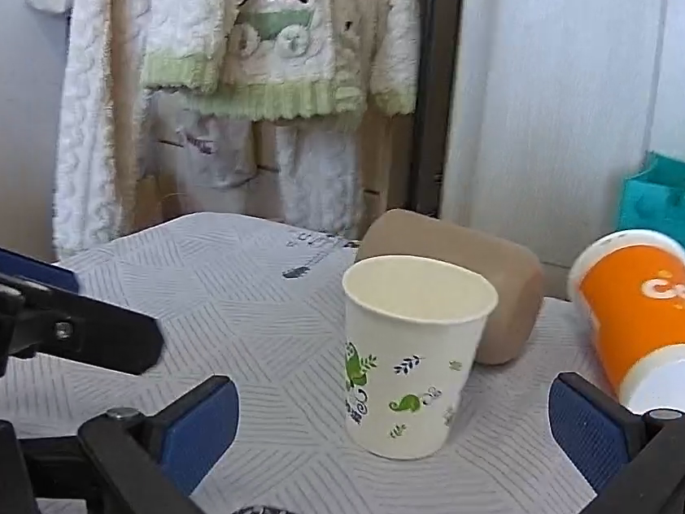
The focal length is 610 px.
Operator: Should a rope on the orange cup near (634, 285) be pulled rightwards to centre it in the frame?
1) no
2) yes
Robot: 1)
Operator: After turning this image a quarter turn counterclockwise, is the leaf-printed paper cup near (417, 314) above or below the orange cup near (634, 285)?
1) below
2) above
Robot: 1)
